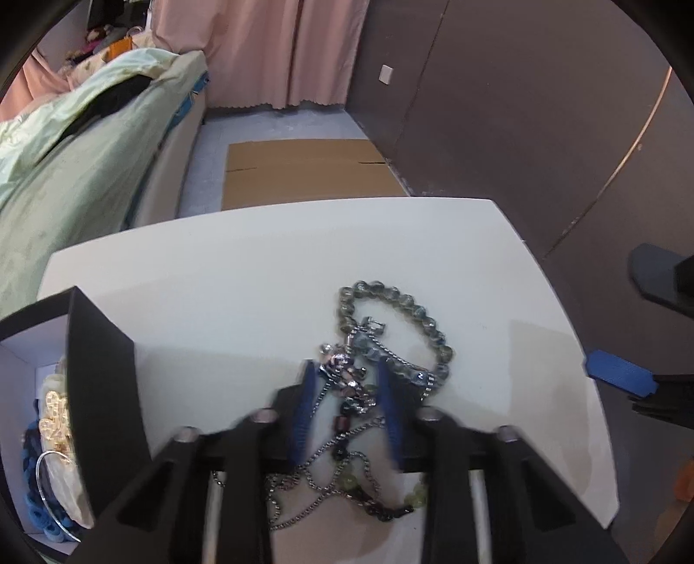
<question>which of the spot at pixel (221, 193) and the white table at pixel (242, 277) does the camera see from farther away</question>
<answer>The spot at pixel (221, 193) is the more distant one.</answer>
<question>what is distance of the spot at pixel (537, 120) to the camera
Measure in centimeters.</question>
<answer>Depth: 39.7 cm.</answer>
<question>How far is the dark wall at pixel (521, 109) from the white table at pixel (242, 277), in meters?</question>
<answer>I get 0.719 m.</answer>
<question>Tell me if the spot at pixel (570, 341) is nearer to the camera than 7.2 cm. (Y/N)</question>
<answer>N</answer>
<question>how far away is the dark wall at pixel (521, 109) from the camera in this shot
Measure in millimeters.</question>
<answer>I'd say 423 mm.</answer>
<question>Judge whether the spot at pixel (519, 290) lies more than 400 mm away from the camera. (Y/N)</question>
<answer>N</answer>
